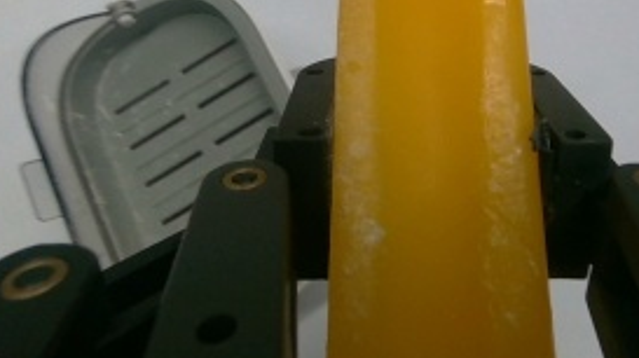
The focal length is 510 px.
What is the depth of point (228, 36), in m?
0.20
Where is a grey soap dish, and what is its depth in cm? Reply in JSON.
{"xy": [155, 83], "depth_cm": 19.9}
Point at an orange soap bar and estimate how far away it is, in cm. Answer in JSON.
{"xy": [438, 260], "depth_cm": 7.4}
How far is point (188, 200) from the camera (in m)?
0.19
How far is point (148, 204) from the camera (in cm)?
18.9
